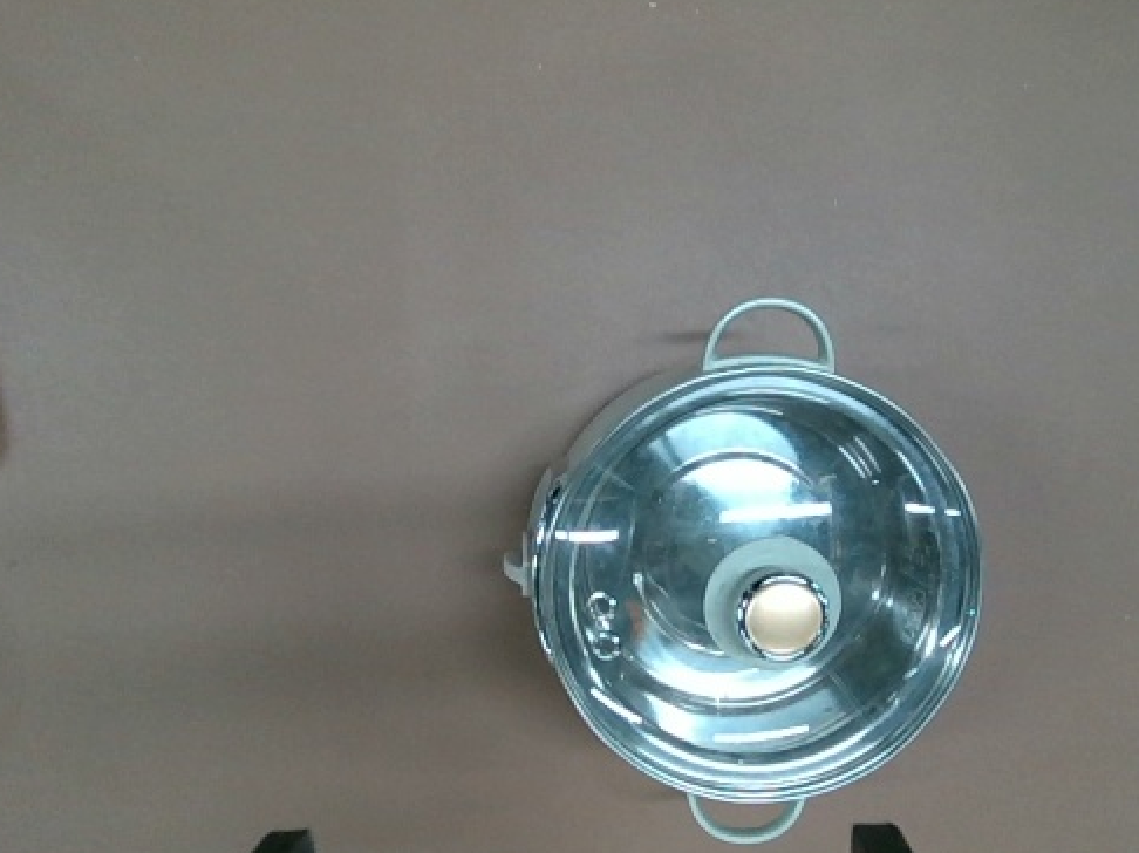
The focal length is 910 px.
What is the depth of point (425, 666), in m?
0.620
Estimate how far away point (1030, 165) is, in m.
0.596
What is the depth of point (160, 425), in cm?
58.7
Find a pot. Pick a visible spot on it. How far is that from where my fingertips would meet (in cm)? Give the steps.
Where the fingertips would meet: at (585, 842), depth ≈ 16.4 cm
Pot: at (746, 561), depth ≈ 46.0 cm
Ahead = object depth - fingertip depth = 46.0 - 16.4 = 29.6 cm
Right of the fingertips ≈ 6.2 cm
Down from the fingertips ≈ -3.5 cm
Straight-line distance = √(ahead² + right² + down²) = √(29.6² + 6.2² + (-3.5)²) = 30.4 cm
